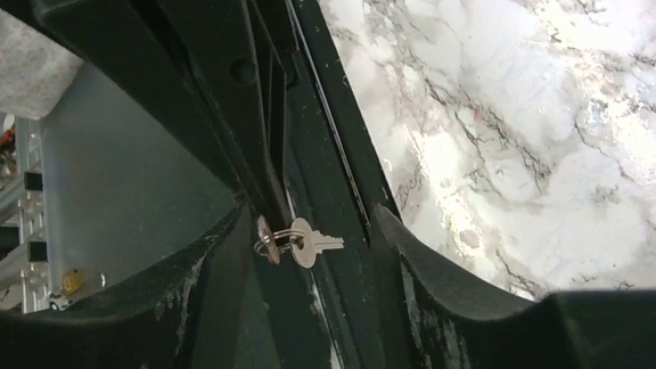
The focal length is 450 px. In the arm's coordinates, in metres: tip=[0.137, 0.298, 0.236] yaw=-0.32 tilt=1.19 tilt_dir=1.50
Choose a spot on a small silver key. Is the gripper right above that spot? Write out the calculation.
Small silver key: pixel (316, 243)
Where the gripper would land: (477, 243)
Gap right in the image ≈ -0.019 m
Gap up in the image ≈ -0.006 m
Image right, in the arm's axes = (cos(yaw), sin(yaw)) = (cos(-0.32), sin(-0.32)) = (0.949, -0.315)
Image up, in the arm's axes = (-sin(yaw), cos(yaw)) = (0.315, 0.949)
Move = gap right × image right + gap up × image up = -0.019 × (0.949, -0.315) + (-0.006) × (0.315, 0.949) = (-0.020, 0.000) m
Target = tip + move = (0.137, 0.298) + (-0.020, 0.000) = (0.117, 0.298) m
Distance to move = √((-0.020)² + 0.000²) = 0.02000 m
Lined up (within 0.02 m)? 0.02000 ≥ 0.02, so no
